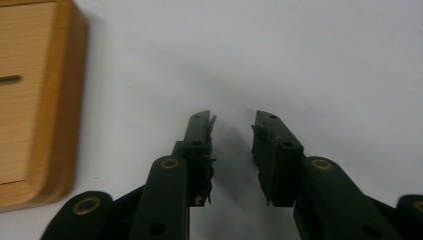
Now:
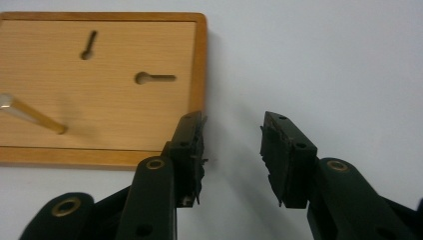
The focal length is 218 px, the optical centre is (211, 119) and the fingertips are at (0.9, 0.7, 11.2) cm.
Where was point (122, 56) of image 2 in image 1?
out of view
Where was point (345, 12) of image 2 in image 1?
out of view
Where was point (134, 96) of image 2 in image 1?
out of view
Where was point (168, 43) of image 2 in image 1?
[13, 33]
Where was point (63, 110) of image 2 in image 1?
out of view
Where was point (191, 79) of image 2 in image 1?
[42, 77]
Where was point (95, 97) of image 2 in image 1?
out of view
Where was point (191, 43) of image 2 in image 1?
[46, 30]
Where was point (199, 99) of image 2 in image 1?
[50, 102]
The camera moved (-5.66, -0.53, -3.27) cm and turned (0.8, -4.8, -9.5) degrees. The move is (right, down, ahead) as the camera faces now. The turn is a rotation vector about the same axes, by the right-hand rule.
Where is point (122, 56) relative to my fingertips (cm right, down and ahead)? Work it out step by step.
Same point in image 1: out of view, so can't triangulate
Depth ≈ 15.5 cm
Right of the camera = (x - centre x) × depth / focal length = (122 - 211) × 15.5 / 218 = -6.3 cm
Down from the camera = (y - centre y) × depth / focal length = (56 - 119) × 15.5 / 218 = -4.5 cm
From the fingertips = (right, down, depth) - fingertips = (-6.3, -4.5, 15.5) - (0.9, 0.7, 11.2) = (-7.2, -5.2, 4.3) cm
If I closed now, would that point be between the fingertips? no
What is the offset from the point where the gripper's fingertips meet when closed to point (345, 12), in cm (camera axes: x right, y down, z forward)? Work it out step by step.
Same point in image 1: out of view, so can't triangulate
Depth ≈ 19.9 cm
Right of the camera ≈ 12.4 cm
Down from the camera ≈ -9.9 cm
From the fingertips = (right, down, depth) - fingertips = (12.4, -9.9, 19.9) - (0.9, 0.7, 11.2) = (11.5, -10.6, 8.7) cm
If I closed now, would that point be between the fingertips? no
